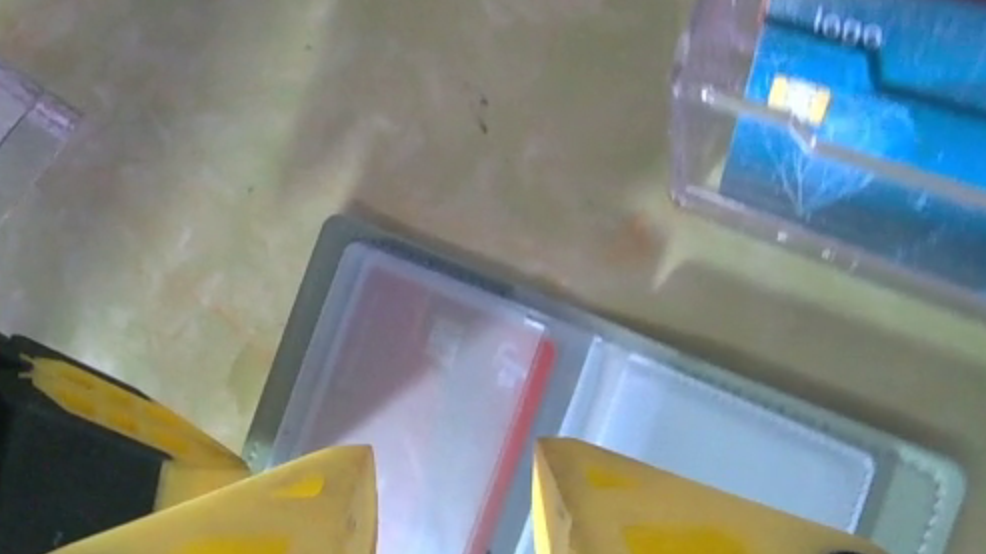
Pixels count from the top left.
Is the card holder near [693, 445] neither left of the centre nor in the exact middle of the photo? yes
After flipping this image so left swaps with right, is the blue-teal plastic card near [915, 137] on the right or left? left
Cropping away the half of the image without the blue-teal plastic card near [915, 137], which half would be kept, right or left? right
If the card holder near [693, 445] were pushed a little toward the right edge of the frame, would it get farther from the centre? yes
